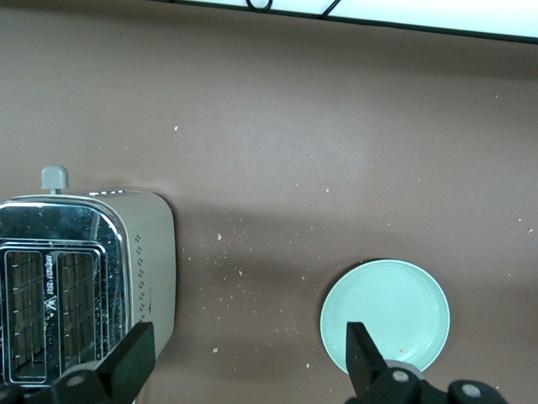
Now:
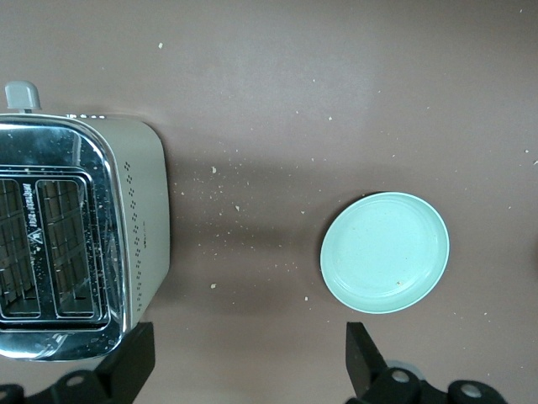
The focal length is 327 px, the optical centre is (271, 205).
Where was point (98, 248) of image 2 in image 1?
[106, 315]
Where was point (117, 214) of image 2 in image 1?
[125, 283]
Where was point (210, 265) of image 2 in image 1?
[213, 329]
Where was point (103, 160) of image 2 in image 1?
[117, 234]
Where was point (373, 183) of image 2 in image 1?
[371, 250]
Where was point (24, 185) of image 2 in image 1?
[47, 256]
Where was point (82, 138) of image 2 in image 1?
[100, 216]
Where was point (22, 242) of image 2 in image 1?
[38, 307]
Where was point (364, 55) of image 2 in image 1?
[356, 135]
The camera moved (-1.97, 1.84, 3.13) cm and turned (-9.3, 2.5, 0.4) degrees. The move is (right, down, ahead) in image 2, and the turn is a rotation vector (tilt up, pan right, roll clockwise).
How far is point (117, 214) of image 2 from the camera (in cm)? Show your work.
Match in image 1: (125, 283)
Lens distortion: small
Without the rotation = (125, 283) rotated by (9.3, -2.5, -0.4) degrees = (112, 231)
Shift in y = 231 − 214 = 17 px
Pixels from centre = 231 − 205 = 26 px
Depth = (focal length × move down − pixels from centre × move ahead) ÷ shift = (327 × 1.84 − 26 × 3.13) ÷ 17 = (601.68 − 81.38) ÷ 17 = 520.3 ÷ 17 = 30.6 cm
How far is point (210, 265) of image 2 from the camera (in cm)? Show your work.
Match in image 1: (213, 329)
Lens distortion: small
Without the rotation = (213, 329) rotated by (9.3, -2.5, -0.4) degrees = (202, 273)
Shift in x = 202 − 210 = -8 px, too small to triangulate
Depth by eye ≈ 51.0 cm
